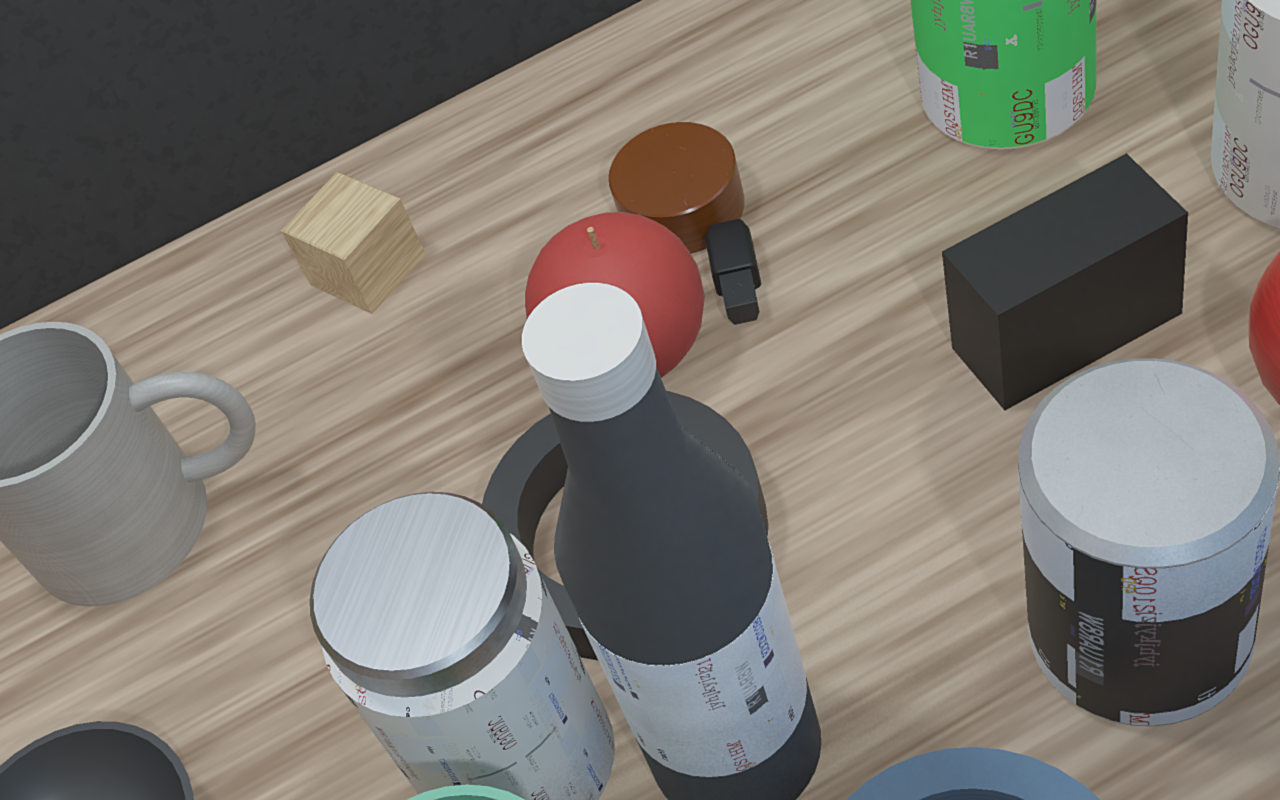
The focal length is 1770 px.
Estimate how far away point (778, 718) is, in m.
0.551
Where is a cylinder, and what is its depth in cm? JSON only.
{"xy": [679, 180], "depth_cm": 73.9}
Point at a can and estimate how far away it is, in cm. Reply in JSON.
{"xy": [1146, 537], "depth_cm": 50.2}
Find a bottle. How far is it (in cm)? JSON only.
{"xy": [669, 565], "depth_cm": 47.4}
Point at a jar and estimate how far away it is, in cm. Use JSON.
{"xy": [459, 652], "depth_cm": 50.5}
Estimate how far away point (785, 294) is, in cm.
72.5
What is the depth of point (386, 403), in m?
0.734
